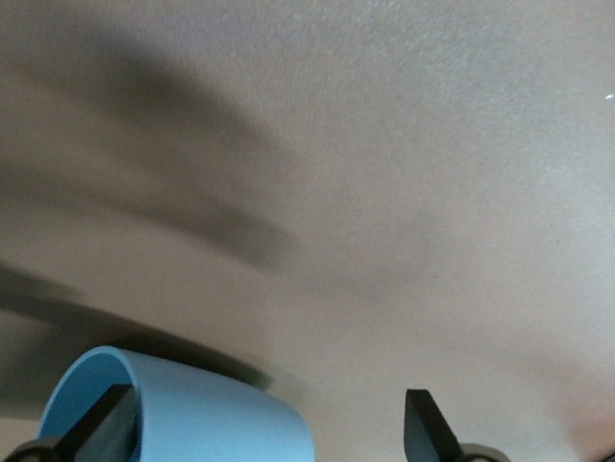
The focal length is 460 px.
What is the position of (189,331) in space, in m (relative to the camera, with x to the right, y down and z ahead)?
(-0.050, 0.043, 0.193)

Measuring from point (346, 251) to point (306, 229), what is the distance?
2.4cm

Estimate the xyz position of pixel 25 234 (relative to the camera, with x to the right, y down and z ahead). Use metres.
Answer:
(-0.087, 0.001, 0.138)

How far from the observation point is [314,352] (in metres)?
0.234

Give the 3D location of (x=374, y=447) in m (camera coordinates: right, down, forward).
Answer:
(0.052, 0.168, 0.351)

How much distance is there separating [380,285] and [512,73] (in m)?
0.103

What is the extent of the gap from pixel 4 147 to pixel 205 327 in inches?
4.14

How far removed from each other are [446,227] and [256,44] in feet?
0.381

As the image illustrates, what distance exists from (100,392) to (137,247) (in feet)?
0.241

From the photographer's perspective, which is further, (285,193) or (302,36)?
(285,193)

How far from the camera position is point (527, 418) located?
1.406ft

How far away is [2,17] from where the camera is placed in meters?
0.101

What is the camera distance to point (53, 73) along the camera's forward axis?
11.1 centimetres

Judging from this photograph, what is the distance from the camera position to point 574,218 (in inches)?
8.75

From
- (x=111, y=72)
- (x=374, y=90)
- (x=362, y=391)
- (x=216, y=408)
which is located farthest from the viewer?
(x=362, y=391)

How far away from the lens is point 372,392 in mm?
286

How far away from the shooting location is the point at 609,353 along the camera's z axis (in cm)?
37.5

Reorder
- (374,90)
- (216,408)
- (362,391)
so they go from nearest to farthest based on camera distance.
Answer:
(374,90)
(216,408)
(362,391)

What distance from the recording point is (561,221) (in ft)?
0.726

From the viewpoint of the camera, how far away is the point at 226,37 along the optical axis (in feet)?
0.387

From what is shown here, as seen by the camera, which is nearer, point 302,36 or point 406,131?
point 302,36

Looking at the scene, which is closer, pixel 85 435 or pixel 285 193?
pixel 85 435

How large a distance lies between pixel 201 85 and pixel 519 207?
0.150 metres
